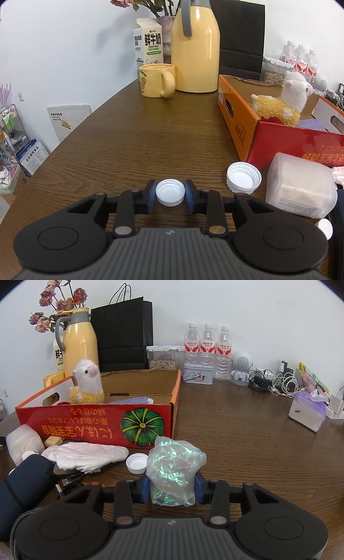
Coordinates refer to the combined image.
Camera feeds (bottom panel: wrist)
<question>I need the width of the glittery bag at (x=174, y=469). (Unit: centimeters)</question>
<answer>4cm</answer>
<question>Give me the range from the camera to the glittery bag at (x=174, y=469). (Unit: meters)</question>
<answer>0.12m</answer>
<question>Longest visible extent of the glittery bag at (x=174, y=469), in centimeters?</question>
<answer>6cm</answer>
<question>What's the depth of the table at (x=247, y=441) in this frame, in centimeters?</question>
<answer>25cm</answer>
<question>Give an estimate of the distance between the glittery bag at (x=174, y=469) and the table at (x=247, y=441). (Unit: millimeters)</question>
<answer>180mm</answer>
